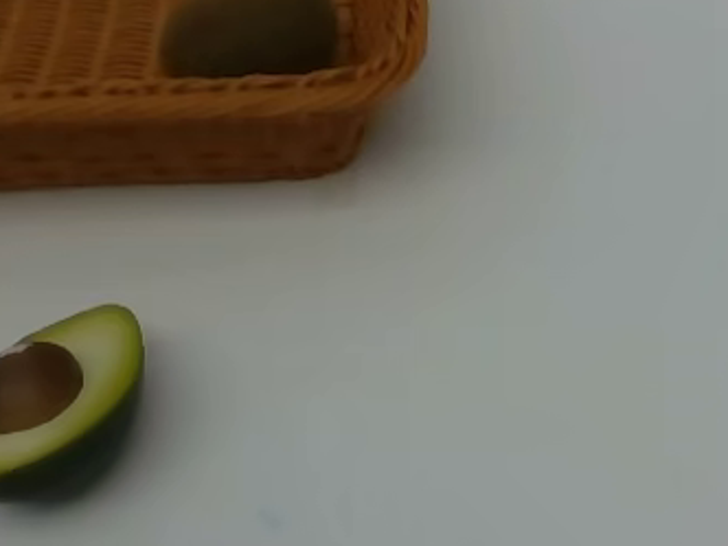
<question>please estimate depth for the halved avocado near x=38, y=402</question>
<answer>Looks like 17.2 in.</answer>
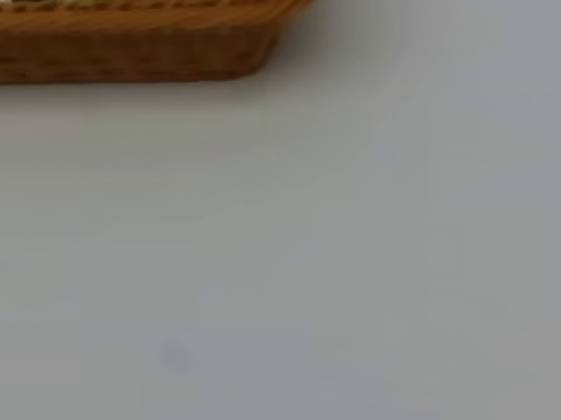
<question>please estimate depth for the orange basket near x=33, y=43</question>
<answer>Looks like 20.4 in.</answer>
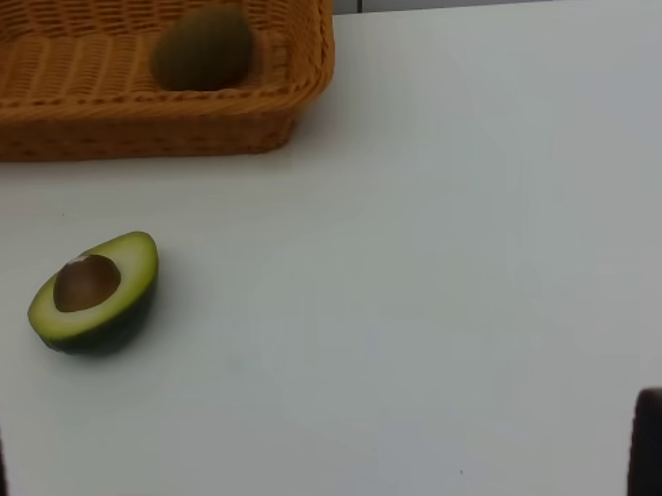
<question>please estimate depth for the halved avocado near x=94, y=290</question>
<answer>Looks like 17.1 in.</answer>
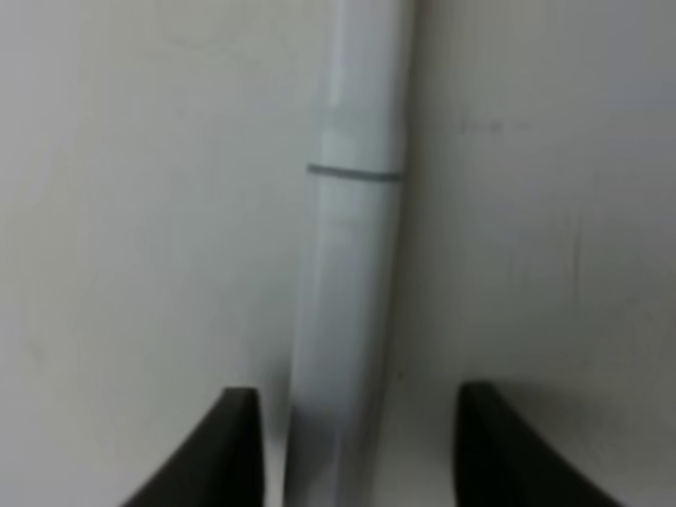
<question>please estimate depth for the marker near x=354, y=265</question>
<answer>Looks like 4.2 in.</answer>
